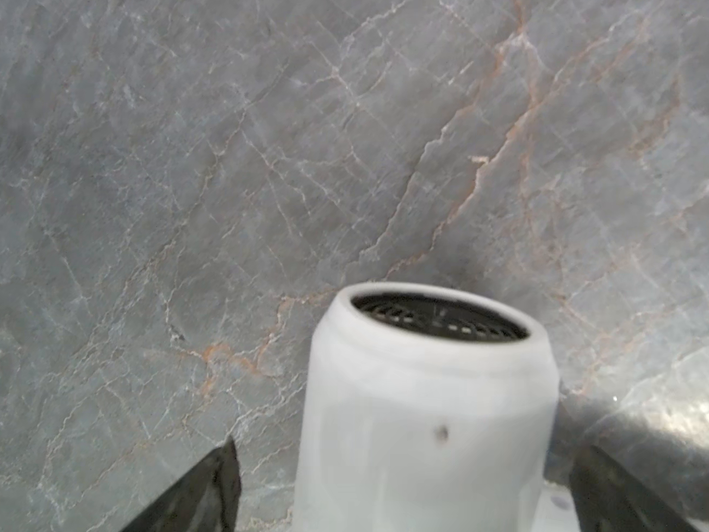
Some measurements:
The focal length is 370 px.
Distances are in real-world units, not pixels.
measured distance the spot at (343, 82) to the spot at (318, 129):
2.0 cm
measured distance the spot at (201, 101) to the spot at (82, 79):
6.8 cm
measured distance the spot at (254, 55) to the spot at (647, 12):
14.8 cm
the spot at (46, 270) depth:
22.1 cm
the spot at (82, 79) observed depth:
19.3 cm
